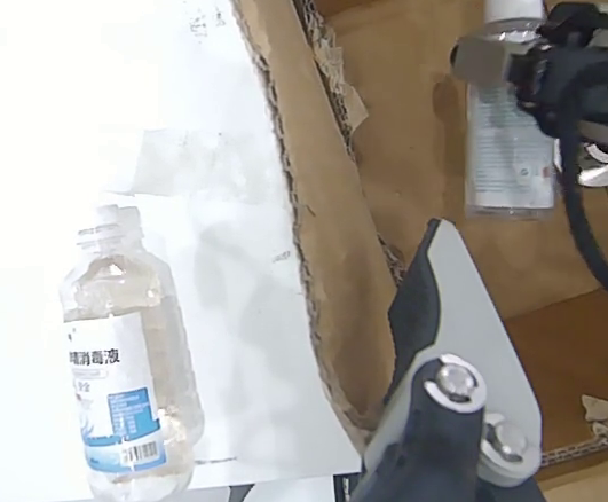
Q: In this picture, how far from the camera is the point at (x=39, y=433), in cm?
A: 36.7 cm from the camera.
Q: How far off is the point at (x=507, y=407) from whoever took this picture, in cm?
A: That's 9.6 cm.
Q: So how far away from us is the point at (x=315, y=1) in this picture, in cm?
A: About 32.5 cm.
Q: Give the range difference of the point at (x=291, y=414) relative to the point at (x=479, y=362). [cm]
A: Something like 28.9 cm.
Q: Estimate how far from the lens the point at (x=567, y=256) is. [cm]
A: Roughly 39.8 cm from the viewpoint.
